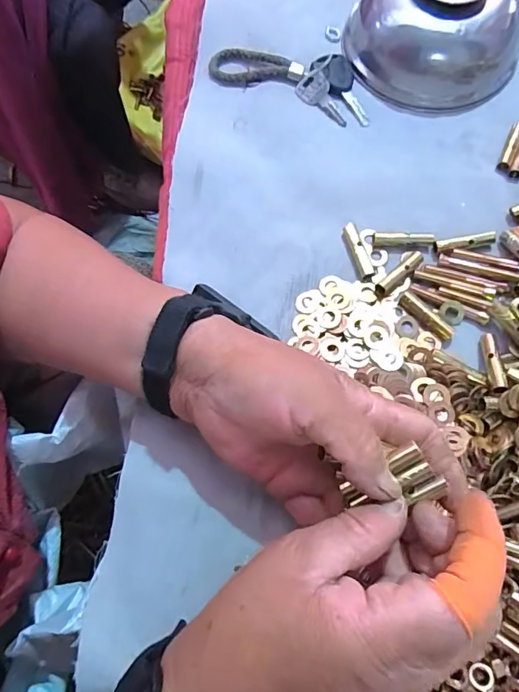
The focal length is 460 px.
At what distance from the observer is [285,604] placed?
17.6cm

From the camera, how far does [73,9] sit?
0.674 metres

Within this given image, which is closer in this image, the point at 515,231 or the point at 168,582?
the point at 168,582

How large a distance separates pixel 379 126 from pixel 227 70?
13.5cm

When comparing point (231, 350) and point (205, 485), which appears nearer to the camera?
point (231, 350)

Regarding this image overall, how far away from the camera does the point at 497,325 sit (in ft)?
1.031

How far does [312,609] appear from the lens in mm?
172

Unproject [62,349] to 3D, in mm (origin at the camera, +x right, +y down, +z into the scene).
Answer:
(-124, 2, 291)

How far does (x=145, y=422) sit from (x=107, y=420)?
0.093 m

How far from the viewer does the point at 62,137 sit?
0.780 metres

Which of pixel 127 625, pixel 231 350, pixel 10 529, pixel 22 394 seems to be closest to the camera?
pixel 231 350

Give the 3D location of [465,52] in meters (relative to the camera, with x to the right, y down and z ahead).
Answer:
(0.160, -0.228, 0.363)

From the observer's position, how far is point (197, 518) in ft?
0.931

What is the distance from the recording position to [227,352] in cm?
23.0

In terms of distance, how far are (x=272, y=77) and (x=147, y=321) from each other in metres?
0.253

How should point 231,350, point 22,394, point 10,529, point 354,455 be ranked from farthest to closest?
point 22,394
point 10,529
point 231,350
point 354,455

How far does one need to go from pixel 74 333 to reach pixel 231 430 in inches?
4.80

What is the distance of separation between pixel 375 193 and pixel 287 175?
0.225 feet

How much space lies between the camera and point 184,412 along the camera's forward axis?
259 mm

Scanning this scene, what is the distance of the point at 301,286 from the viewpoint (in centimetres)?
33.3

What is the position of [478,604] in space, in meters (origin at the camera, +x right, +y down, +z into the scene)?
(0.077, 0.091, 0.161)

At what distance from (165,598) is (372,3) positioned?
0.475 m

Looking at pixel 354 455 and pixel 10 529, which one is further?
pixel 10 529
